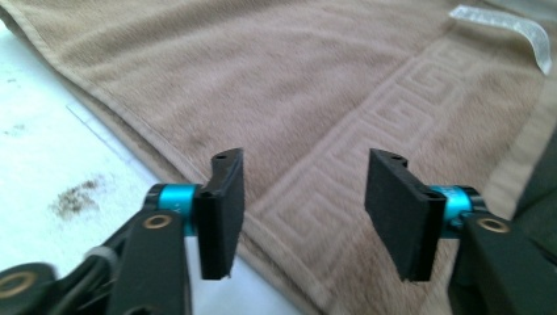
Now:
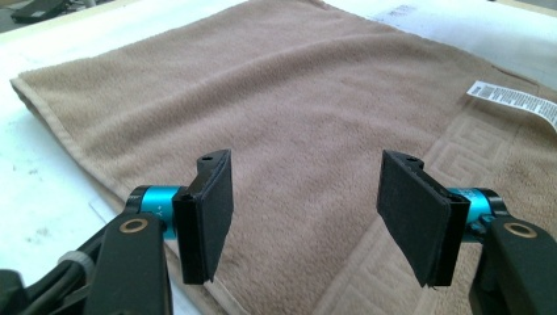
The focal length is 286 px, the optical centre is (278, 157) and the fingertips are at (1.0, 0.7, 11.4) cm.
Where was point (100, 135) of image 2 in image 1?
[78, 45]
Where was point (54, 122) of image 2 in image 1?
[31, 31]
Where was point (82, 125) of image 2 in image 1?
[60, 38]
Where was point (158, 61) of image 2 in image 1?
out of view
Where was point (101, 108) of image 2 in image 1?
[80, 25]
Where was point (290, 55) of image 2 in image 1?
out of view
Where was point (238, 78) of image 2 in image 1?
[218, 1]
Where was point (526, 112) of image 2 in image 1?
[506, 30]
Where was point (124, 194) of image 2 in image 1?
[100, 95]
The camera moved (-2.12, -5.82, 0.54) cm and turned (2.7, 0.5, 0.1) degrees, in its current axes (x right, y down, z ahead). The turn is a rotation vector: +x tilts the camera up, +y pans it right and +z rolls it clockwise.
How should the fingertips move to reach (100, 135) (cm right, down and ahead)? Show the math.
Match in image 1: (78, 45)
Lens distortion: small
Without the rotation = (78, 45) rotated by (-2.7, -0.5, -0.1) degrees = (78, 60)
Disparity in y = 60 - 135 = -75 px
Pixels from centre = 60 - 157 = -97 px
Depth = (focal length · move down - pixels from centre · move ahead) / disparity = (286 · (-5.82) - (-97) · 0.54) / (-75) = (-1664.52 - (-52.38)) / (-75) = -1612.14 / (-75) = 21.5 cm
Right of the camera = (x - centre x) · depth / focal length = (100 - 278) · 21.5 / 286 = -13.4 cm
Down from the camera = (y - centre y) · depth / focal length = (135 - 157) · 21.5 / 286 = -1.7 cm
Offset = (right, down, depth) - fingertips = (-13.4, -1.7, 21.5) - (1.0, 0.7, 11.4) = (-14.4, -2.4, 10.1) cm
Between the fingers? no
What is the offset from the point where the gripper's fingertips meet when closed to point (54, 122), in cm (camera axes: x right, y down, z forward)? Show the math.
Match in image 1: (31, 31)
Lens distortion: small
Without the rotation = (31, 31) rotated by (-2.7, -0.5, -0.1) degrees = (31, 46)
Disparity in y = 46 - 122 = -76 px
Pixels from centre = 46 - 157 = -111 px
Depth = (focal length · move down - pixels from centre · move ahead) / disparity = (286 · (-5.82) - (-111) · 0.54) / (-76) = (-1664.52 - (-59.94)) / (-76) = -1604.58 / (-76) = 21.1 cm
Right of the camera ≈ -16.7 cm
Down from the camera ≈ -2.6 cm
Offset = (right, down, depth) - fingertips = (-16.7, -2.6, 21.1) - (1.0, 0.7, 11.4) = (-17.7, -3.3, 9.7) cm
Between the fingers? no
